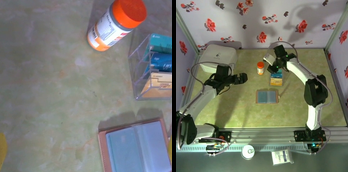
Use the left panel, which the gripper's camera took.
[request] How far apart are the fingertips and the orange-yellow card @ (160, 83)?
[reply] About 28.5cm.
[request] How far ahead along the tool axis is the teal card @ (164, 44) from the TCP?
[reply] About 25.6cm.
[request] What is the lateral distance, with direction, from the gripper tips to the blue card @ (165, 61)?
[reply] Right by 16.0cm.
